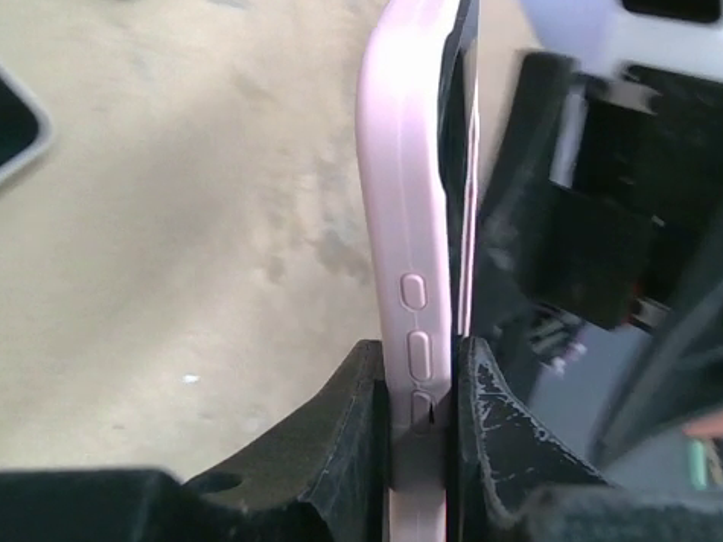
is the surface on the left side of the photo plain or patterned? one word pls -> Plain
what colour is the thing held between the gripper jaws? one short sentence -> It's light pink.
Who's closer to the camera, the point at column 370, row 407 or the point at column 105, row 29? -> The point at column 370, row 407
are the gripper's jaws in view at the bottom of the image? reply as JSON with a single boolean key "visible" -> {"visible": true}
